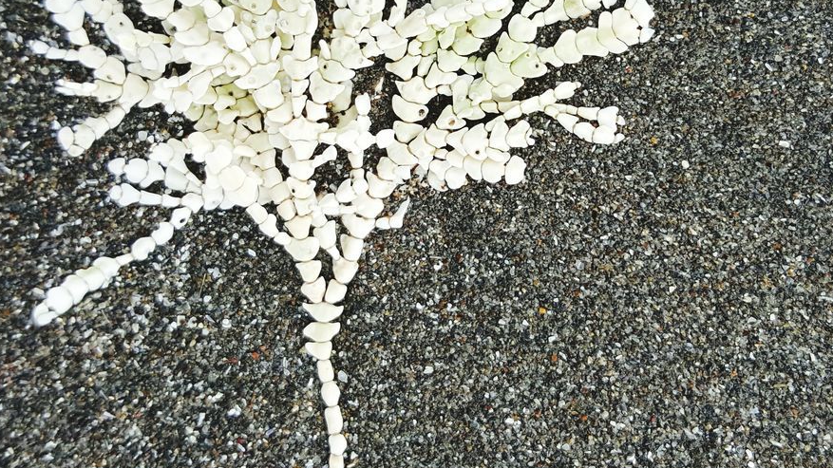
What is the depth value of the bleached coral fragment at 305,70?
13.4 cm
